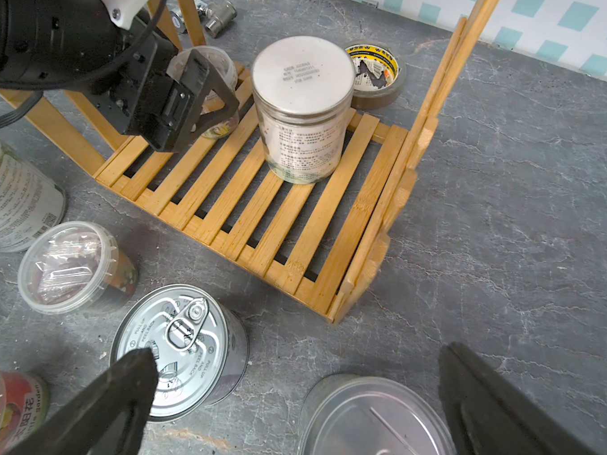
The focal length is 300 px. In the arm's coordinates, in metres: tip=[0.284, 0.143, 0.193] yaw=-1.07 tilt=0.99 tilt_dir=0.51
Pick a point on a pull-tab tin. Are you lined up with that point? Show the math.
Pull-tab tin: pixel (189, 336)
Going straight down, the gripper lands at: (299, 380)
Gap right in the picture ~ -0.072 m
Gap up in the picture ~ 0.022 m
Picture right, in the arm's axes = (cos(yaw), sin(yaw)) = (cos(-1.07), sin(-1.07)) = (0.480, -0.877)
Picture up, in the arm's axes = (-sin(yaw), cos(yaw)) = (0.877, 0.480)
Move = gap right * picture right + gap up * picture up = -0.072 * (0.480, -0.877) + 0.022 * (0.877, 0.480) = (-0.015, 0.074) m
Target = tip + move = (0.284, 0.143) + (-0.015, 0.074) = (0.269, 0.217) m
Distance to move = sqrt((-0.015)**2 + 0.074**2) = 0.076 m
Lined up (within 0.02 m)? 0.076 >= 0.02, so no
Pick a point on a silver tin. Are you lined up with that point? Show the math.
Silver tin: pixel (374, 427)
Going straight down, the gripper lands at: (299, 380)
Gap right in the picture ~ 0.037 m
Gap up in the picture ~ -0.020 m
Picture right, in the arm's axes = (cos(yaw), sin(yaw)) = (cos(-1.07), sin(-1.07)) = (0.480, -0.877)
Picture up, in the arm's axes = (-sin(yaw), cos(yaw)) = (0.877, 0.480)
Move = gap right * picture right + gap up * picture up = 0.037 * (0.480, -0.877) + (-0.020) * (0.877, 0.480) = (0.000, -0.042) m
Target = tip + move = (0.284, 0.143) + (0.000, -0.042) = (0.284, 0.101) m
Distance to move = sqrt(0.000**2 + (-0.042)**2) = 0.042 m
Lined up (within 0.02 m)? 0.042 >= 0.02, so no
